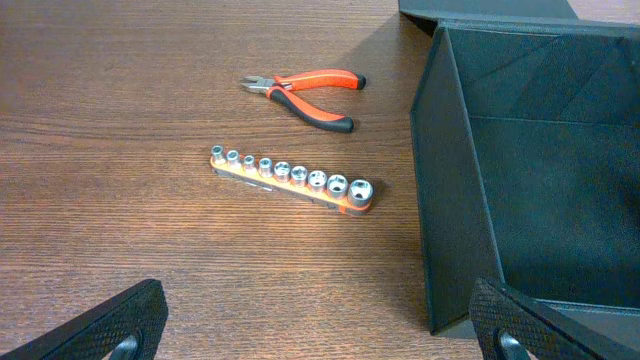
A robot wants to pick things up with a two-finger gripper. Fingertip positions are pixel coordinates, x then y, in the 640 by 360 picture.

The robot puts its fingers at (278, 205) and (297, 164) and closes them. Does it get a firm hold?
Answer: Yes

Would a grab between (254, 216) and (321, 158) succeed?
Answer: Yes

